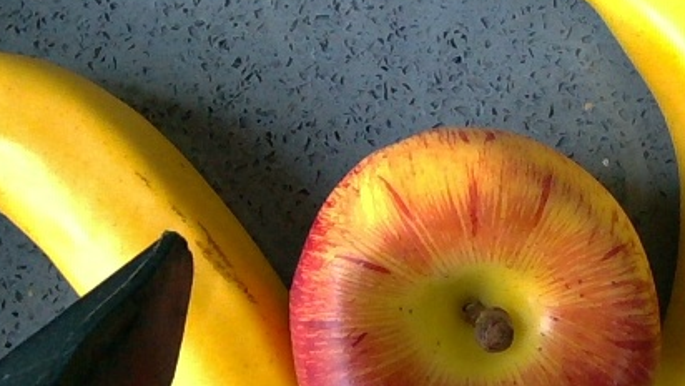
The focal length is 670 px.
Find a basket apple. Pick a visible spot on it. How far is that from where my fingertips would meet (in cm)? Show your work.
Where the fingertips would meet: pixel (451, 255), depth ≈ 10.2 cm
Basket apple: pixel (478, 311), depth ≈ 12.0 cm
Ahead = object depth - fingertip depth = 12.0 - 10.2 = 1.8 cm
Right of the fingertips ≈ 0.6 cm
Down from the fingertips ≈ 1.4 cm
Distance = √(ahead² + right² + down²) = √(1.8² + 0.6² + 1.4²) = 2.4 cm
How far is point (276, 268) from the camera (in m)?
0.177
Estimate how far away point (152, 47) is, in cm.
19.0
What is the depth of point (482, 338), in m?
0.113
